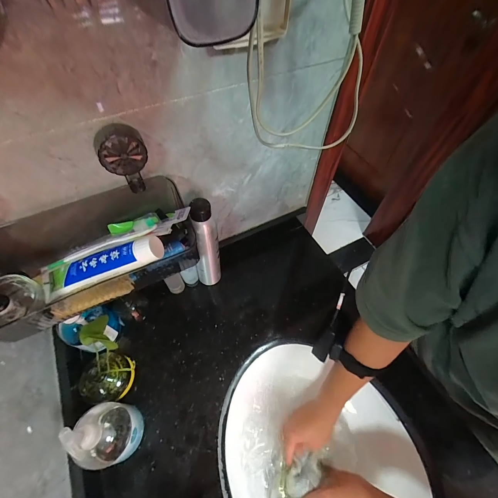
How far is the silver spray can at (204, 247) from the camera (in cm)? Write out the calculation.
Edges: (199, 197), (212, 285)
True size: about 17.7 cm
Apparent size = sqrt((212 - 199)^2 + (285 - 197)^2) = 89 px
Focal length: about 260 px
Distance = focal length * true size / apparent size = 260 * 17.7 / 89 = 51.7 cm
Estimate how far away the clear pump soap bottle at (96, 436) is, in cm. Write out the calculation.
Edges: (72, 459), (140, 411)
True size: about 12.3 cm
Apparent size = sqrt((140 - 72)^2 + (459 - 411)^2) = 83 px
Distance = focal length * true size / apparent size = 260 * 12.3 / 83 = 38.5 cm
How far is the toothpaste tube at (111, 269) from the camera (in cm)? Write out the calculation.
Edges: (44, 289), (162, 243)
True size: about 17.6 cm
Apparent size = sqrt((162 - 44)^2 + (289 - 243)^2) = 127 px
Distance = focal length * true size / apparent size = 260 * 17.6 / 127 = 36.0 cm
